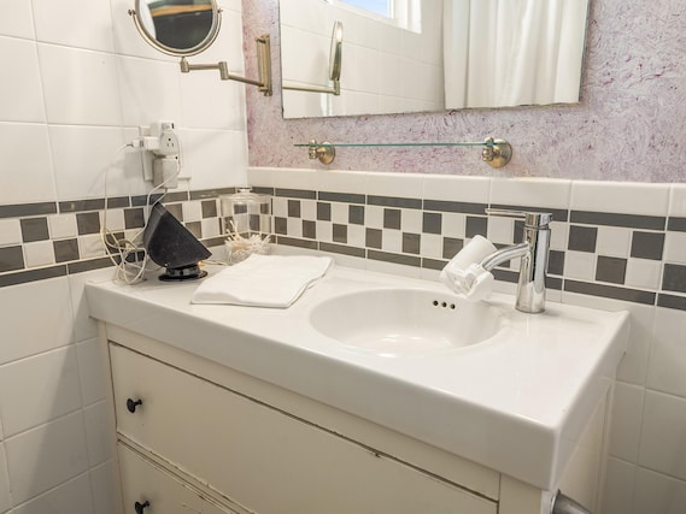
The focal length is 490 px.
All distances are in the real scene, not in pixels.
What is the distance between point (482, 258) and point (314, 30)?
28.9 inches

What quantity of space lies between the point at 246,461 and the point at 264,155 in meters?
0.82

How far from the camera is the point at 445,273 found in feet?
2.85

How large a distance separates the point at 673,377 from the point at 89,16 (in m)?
1.33

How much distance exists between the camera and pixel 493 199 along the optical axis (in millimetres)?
957

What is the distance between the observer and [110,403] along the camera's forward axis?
3.86 feet

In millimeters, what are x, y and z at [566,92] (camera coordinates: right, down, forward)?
(396, -293, 852)

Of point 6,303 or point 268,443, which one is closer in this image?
point 268,443

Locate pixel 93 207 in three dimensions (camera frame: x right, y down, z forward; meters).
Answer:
(-0.55, -0.11, 1.10)

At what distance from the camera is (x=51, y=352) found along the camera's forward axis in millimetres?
1074

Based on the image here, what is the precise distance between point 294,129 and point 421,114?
382 mm

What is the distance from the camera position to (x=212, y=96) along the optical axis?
1299mm

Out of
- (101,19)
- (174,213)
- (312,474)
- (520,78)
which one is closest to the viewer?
(312,474)

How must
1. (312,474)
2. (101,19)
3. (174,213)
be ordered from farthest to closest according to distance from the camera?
(174,213) > (101,19) > (312,474)

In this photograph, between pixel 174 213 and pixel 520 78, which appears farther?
pixel 174 213

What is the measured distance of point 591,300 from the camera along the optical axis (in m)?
0.88

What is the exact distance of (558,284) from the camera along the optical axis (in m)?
0.92

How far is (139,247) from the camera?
117 cm

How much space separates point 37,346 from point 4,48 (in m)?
0.59

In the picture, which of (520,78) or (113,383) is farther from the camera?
(113,383)

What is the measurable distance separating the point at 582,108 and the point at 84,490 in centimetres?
135

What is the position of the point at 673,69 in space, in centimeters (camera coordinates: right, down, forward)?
(52, -30, 76)

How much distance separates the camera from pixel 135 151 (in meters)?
1.16
